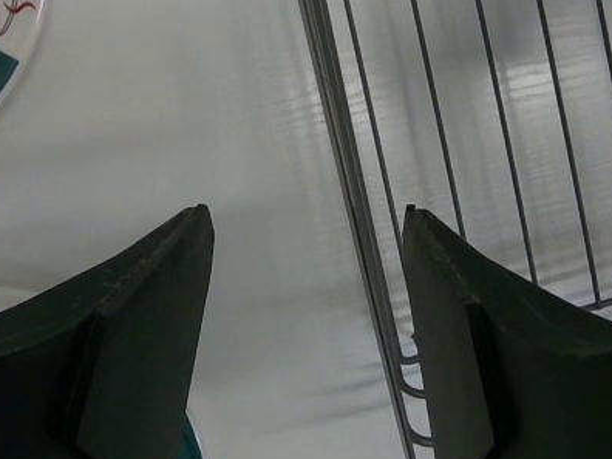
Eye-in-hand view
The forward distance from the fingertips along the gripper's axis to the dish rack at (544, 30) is 0.156 metres.
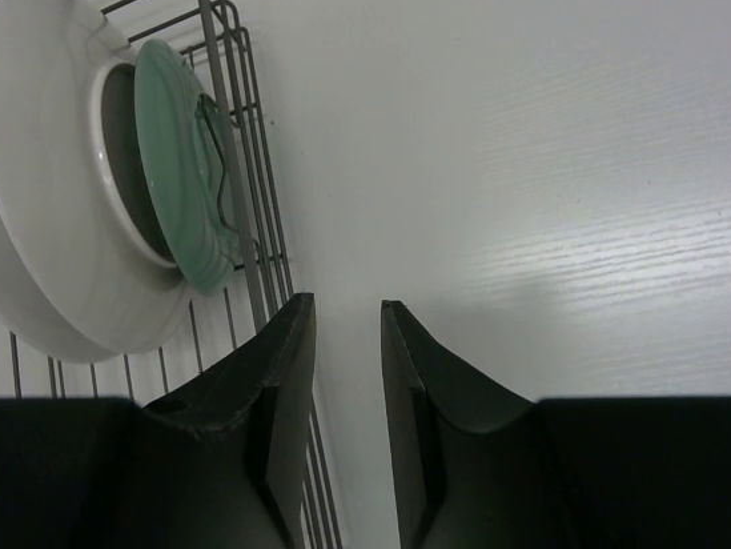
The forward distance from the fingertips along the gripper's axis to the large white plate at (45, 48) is 0.139 metres.
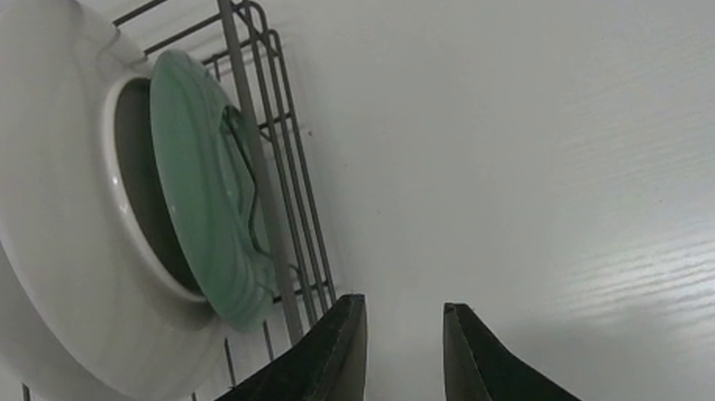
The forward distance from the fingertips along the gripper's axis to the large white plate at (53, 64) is 0.138 metres.
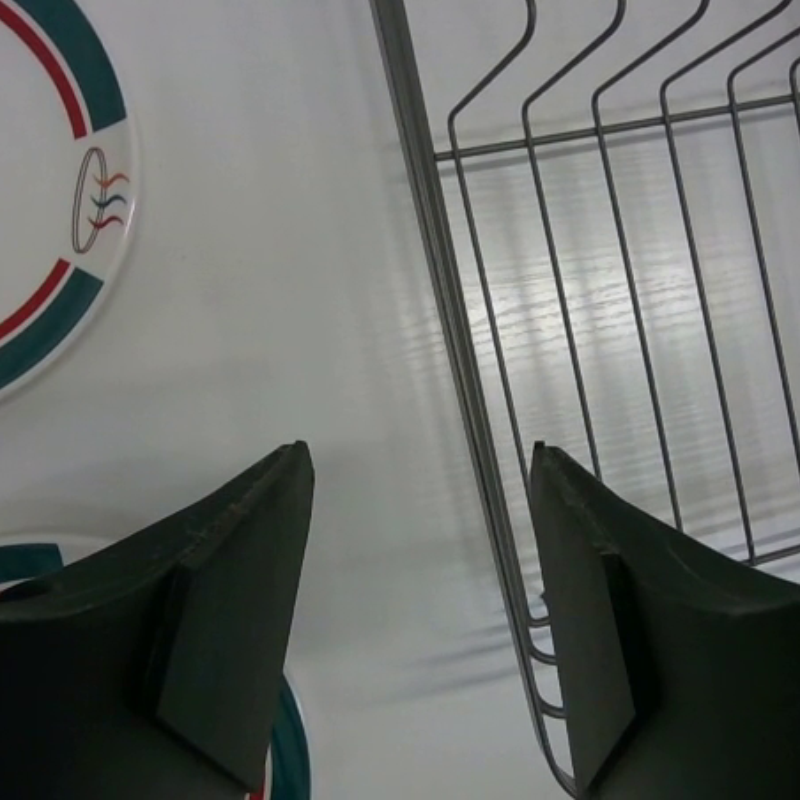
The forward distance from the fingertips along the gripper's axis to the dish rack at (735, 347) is 0.128 metres.
